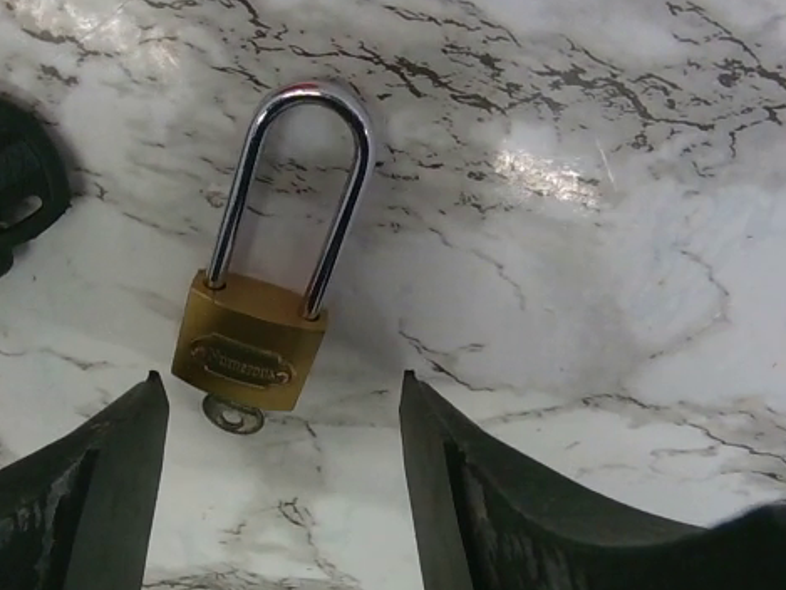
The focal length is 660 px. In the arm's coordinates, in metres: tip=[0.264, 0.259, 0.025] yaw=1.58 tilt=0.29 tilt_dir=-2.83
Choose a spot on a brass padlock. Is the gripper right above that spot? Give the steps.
Brass padlock: pixel (250, 336)
Where the gripper would land: (282, 393)
Gap right in the picture ~ -0.007 m
Gap up in the picture ~ 0.017 m
Picture right, in the arm's axes = (cos(yaw), sin(yaw)) = (cos(1.58), sin(1.58)) = (-0.009, 1.000)
Picture up, in the arm's axes = (-sin(yaw), cos(yaw)) = (-1.000, -0.009)
Move = gap right * picture right + gap up * picture up = -0.007 * (-0.009, 1.000) + 0.017 * (-1.000, -0.009) = (-0.017, -0.007) m
Goal = tip + move = (0.264, 0.259) + (-0.017, -0.007) = (0.247, 0.252) m
Length of the move = sqrt((-0.017)**2 + (-0.007)**2) = 0.018 m
Lined up (within 0.02 m)? 0.018 < 0.02, so yes
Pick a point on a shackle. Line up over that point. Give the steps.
Shackle: pixel (317, 93)
Where the gripper would land: (282, 393)
Gap right in the picture ~ 0.008 m
Gap up in the picture ~ 0.066 m
Picture right, in the arm's axes = (cos(yaw), sin(yaw)) = (cos(1.58), sin(1.58)) = (-0.009, 1.000)
Picture up, in the arm's axes = (-sin(yaw), cos(yaw)) = (-1.000, -0.009)
Move = gap right * picture right + gap up * picture up = 0.008 * (-0.009, 1.000) + 0.066 * (-1.000, -0.009) = (-0.066, 0.007) m
Goal = tip + move = (0.264, 0.259) + (-0.066, 0.007) = (0.198, 0.266) m
Length of the move = sqrt((-0.066)**2 + 0.007**2) = 0.066 m
Lined up before moving (within 0.02 m)? 0.066 >= 0.02, so no
